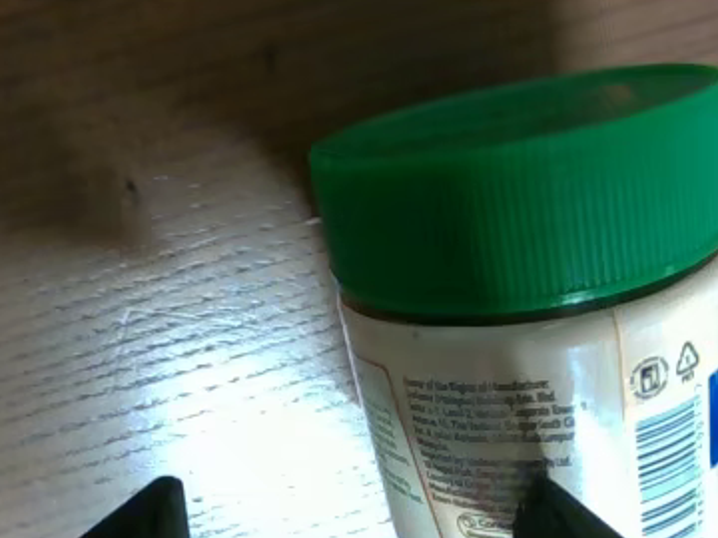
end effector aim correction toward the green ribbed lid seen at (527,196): 2.4 cm to the right; 4.6 cm up
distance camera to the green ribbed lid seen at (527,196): 8.3 cm
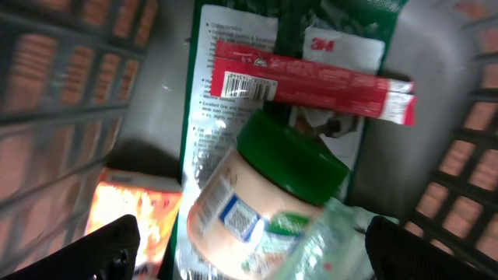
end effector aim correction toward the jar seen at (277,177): 1.4 cm to the right; 0.2 cm up
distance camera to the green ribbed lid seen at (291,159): 12.2 cm
